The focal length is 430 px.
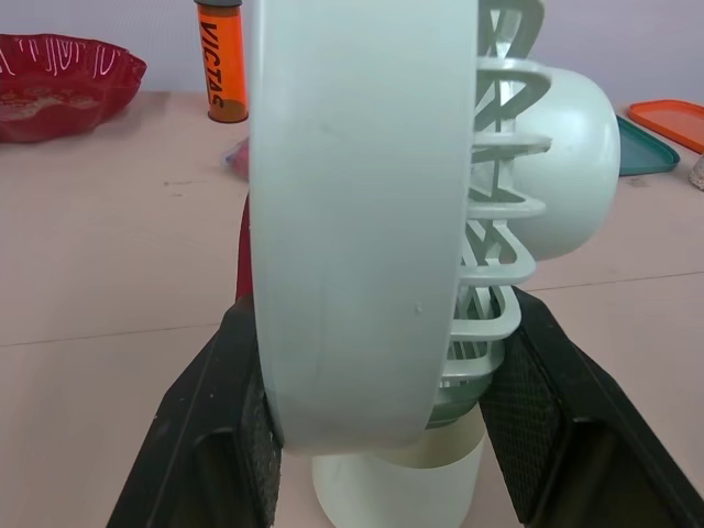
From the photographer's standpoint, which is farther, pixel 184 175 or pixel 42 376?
pixel 184 175

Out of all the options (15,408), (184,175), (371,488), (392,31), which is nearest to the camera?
(392,31)

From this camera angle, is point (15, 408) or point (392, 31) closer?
point (392, 31)

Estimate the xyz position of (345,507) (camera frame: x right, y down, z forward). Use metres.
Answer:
(-0.003, 0.102, 0.179)

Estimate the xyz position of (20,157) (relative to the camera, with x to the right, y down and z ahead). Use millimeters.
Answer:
(-303, -97, 390)

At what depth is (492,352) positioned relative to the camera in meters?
0.073

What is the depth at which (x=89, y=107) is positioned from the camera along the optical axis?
41.5 cm

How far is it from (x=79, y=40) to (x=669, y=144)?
2.462 ft

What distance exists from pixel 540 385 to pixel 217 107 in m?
0.489

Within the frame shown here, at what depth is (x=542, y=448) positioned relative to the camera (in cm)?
6.2

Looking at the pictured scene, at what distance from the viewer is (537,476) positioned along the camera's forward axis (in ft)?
0.209

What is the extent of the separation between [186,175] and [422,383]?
1.268ft

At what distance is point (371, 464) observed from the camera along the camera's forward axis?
158 millimetres

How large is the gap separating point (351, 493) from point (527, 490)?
0.125 metres

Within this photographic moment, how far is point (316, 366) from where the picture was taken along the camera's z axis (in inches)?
2.36

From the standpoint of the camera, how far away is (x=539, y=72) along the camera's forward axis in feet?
0.211

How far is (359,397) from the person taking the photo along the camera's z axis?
0.063m

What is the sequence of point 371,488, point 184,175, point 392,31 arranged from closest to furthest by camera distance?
1. point 392,31
2. point 371,488
3. point 184,175

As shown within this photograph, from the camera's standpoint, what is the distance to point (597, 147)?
8.7 cm

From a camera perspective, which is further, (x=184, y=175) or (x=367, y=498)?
(x=184, y=175)

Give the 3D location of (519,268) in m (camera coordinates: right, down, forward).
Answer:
(0.025, 0.001, 0.065)

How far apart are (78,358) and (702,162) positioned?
640 millimetres

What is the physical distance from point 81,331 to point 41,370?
3.0cm
